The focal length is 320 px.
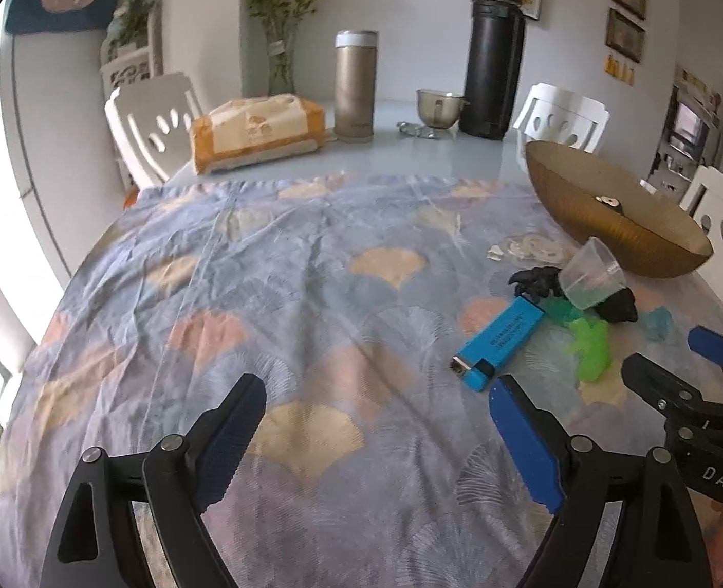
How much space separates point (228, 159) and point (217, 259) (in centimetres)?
21.5

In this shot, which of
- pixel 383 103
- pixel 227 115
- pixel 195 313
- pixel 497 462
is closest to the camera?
pixel 497 462

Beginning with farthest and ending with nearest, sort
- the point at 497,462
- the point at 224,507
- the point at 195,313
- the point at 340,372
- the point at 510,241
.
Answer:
1. the point at 510,241
2. the point at 195,313
3. the point at 340,372
4. the point at 497,462
5. the point at 224,507

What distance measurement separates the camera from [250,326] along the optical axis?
0.605ft

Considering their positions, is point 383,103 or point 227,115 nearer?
point 227,115

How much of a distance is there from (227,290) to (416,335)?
5.12 inches

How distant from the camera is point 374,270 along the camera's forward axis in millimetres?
230

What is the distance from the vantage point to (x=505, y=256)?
9.87 inches

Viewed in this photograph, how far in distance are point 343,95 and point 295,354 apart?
1.435 ft

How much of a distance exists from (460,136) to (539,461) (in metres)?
0.648

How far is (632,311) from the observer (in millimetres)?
173

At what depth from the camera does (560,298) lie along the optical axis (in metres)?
0.185

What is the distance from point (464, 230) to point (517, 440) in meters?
0.227

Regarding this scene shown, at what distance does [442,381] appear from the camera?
6.37 inches

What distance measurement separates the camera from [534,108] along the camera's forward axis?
2.546 ft

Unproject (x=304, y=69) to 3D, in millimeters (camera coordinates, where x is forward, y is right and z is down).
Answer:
(792, -183, -694)

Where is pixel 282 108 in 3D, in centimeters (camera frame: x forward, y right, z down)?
(38.7, -11.5, -26.5)

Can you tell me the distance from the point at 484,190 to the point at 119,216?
44.1 cm

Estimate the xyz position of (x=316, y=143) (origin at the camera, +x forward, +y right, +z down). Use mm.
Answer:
(419, -66, -217)

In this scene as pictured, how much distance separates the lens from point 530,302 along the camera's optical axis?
7.62 inches

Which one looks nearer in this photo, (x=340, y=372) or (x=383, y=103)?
(x=340, y=372)

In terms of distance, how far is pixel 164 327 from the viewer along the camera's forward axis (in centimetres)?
17.9

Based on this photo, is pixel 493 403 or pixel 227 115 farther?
pixel 227 115
